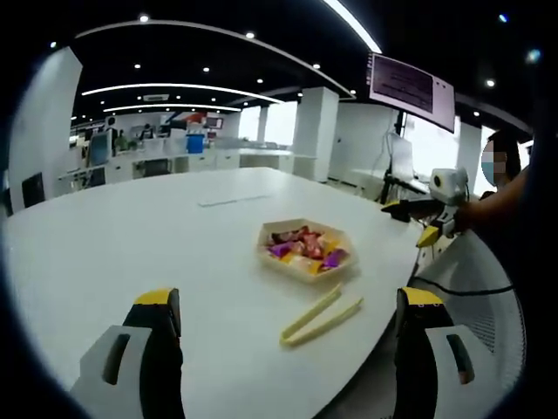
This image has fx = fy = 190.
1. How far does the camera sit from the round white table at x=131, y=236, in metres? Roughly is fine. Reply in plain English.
Estimated at 0.3 metres.
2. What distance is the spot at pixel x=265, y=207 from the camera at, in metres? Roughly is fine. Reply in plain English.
0.6 metres, roughly.
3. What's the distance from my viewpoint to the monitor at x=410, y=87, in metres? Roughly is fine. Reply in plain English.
Around 0.7 metres.
